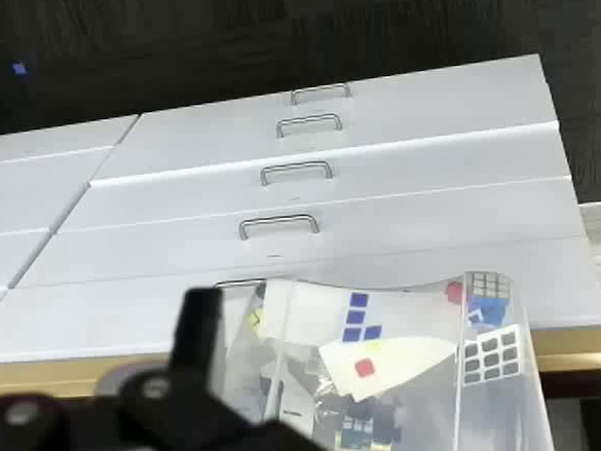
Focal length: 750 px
depth of the bin at pixel (495,424)
Say it as you would aloud.
Twenty-three inches
Between the point at (224,262) and the bin at pixel (495,424), how far is it? Say it as you would aloud.
Nineteen inches
I'm trying to figure out how much farther back the point at (562,55) is than the point at (157,252). Any idea? Say it as you would aloud.
Fourteen inches
I'm trying to tell which is farther from the camera, the point at (388,301) or the point at (59,271).
The point at (59,271)
How far from the camera would you say the point at (224,262) is? Say it as you would aloud.
Thirty-nine inches
Can you tell how far the point at (211,41) is from the camera? Say it as you would aloud.
Fifty-nine inches
If I'm looking through this camera, how far away is the point at (199,258)? Say it as you would aloud.
Forty inches
What is the Euclidean distance between the point at (157,252) and the point at (388,301)? Say it as you would aloud.
Twenty inches
